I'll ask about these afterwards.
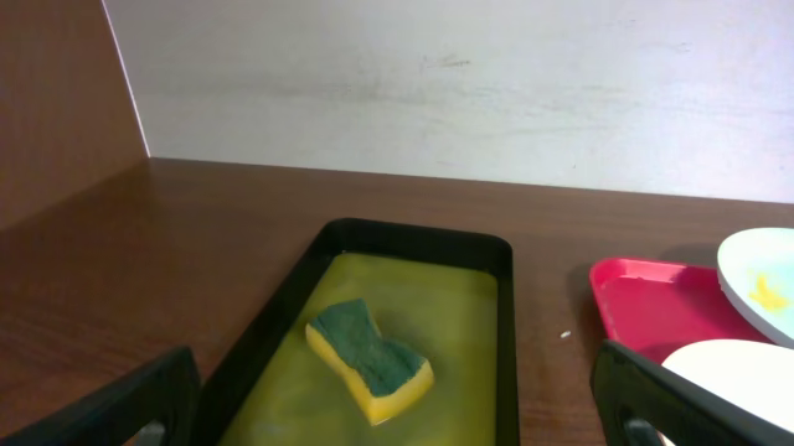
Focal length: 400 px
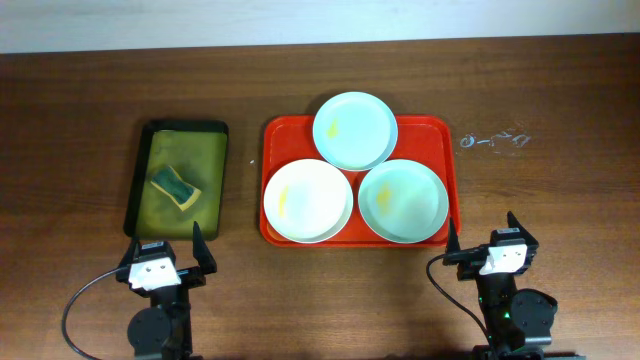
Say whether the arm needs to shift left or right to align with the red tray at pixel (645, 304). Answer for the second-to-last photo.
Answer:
Confirmed: right.
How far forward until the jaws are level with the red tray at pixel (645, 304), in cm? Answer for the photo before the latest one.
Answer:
23.0 cm or so.
